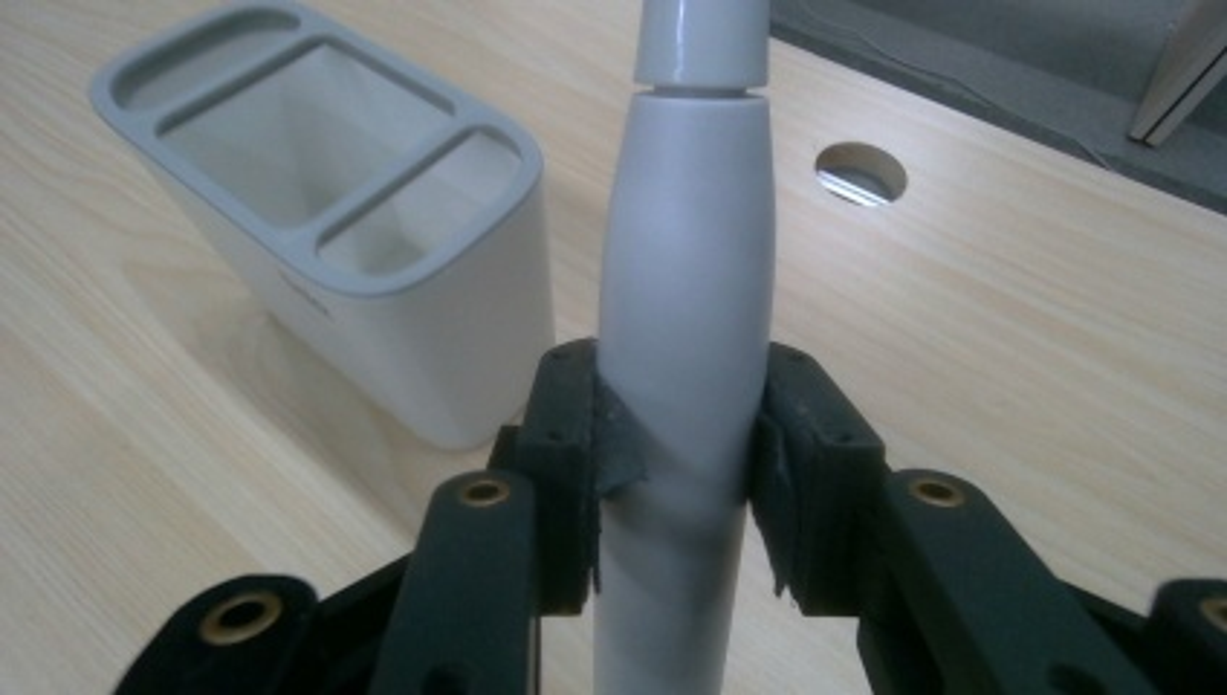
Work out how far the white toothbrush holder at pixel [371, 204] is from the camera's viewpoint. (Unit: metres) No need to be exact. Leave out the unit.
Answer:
0.18
